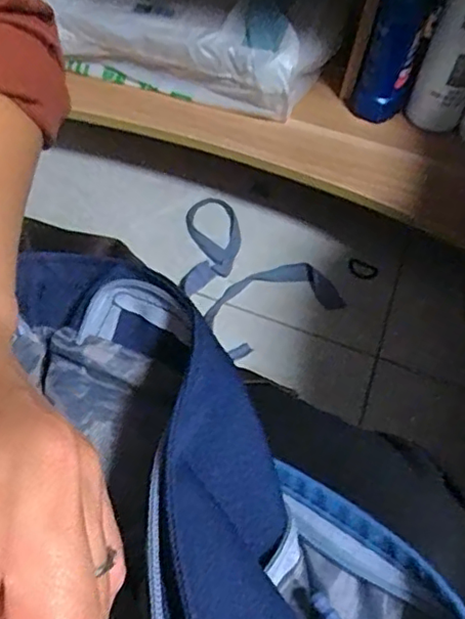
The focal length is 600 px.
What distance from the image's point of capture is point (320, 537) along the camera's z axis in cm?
22.9

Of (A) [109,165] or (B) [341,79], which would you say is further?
(A) [109,165]

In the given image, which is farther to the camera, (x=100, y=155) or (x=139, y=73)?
(x=100, y=155)

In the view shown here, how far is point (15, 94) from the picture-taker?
0.822 feet

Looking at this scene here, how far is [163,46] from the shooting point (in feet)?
2.498

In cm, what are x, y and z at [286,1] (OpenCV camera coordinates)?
(6.8, -38.9, 75.2)

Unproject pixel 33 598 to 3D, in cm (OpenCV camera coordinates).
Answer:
(-4.6, 6.7, 14.1)

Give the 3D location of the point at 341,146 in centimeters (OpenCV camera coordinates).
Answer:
(14.2, -21.3, 78.5)

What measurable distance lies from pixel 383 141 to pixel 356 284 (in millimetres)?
202

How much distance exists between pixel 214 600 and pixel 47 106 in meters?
0.211

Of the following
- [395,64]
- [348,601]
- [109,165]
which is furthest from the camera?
[109,165]

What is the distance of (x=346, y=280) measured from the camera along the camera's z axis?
86.8 centimetres

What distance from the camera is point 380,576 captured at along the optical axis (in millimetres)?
217

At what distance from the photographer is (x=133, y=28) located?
30.12 inches

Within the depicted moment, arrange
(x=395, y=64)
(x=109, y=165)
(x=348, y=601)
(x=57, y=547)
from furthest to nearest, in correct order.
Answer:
1. (x=109, y=165)
2. (x=395, y=64)
3. (x=348, y=601)
4. (x=57, y=547)

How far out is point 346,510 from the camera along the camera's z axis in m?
0.225

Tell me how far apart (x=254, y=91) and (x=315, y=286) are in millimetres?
271

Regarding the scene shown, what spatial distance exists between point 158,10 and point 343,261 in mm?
423

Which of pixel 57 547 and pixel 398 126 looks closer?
pixel 57 547

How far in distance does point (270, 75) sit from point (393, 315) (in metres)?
0.354

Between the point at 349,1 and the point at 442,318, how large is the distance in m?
0.410

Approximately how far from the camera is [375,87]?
2.598 feet

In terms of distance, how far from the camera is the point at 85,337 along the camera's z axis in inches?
10.57
